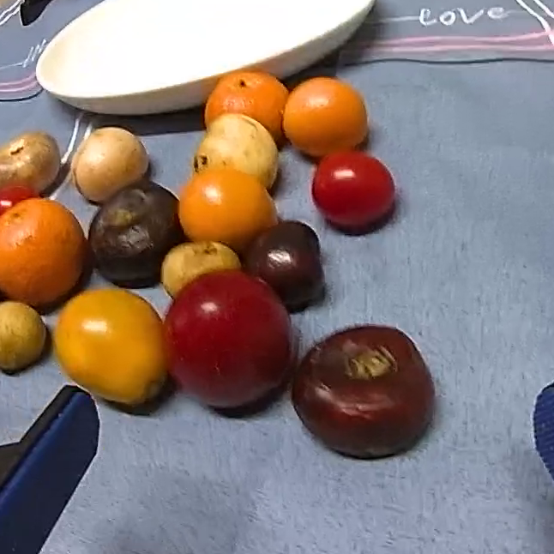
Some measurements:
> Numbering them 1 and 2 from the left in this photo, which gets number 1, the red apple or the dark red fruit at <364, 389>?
the red apple
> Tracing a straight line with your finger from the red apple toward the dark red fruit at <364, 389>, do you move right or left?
right
